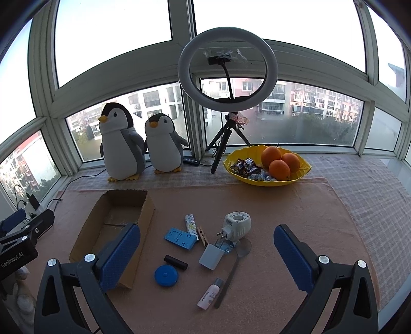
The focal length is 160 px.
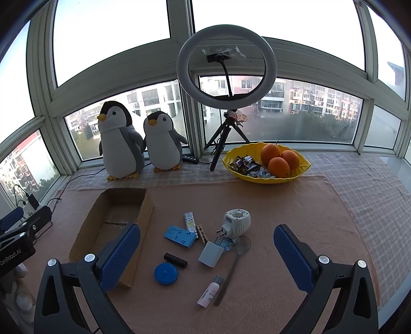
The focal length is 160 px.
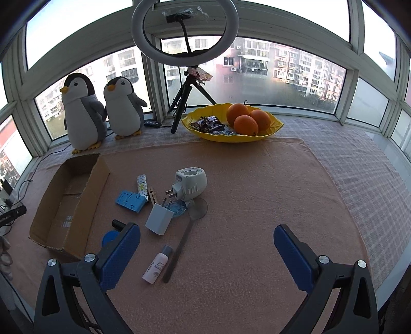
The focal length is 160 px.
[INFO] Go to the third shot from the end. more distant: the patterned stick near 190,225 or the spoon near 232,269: the patterned stick
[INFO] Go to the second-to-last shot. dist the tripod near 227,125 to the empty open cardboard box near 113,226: 0.47 m
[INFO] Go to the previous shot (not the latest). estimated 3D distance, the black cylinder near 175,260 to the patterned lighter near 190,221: 0.11 m
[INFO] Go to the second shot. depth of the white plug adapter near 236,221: 0.32 m
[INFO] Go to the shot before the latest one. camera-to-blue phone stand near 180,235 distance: 0.35 m
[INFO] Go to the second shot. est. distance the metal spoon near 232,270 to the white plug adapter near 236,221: 0.10 m
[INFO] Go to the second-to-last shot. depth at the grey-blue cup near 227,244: 0.32 m
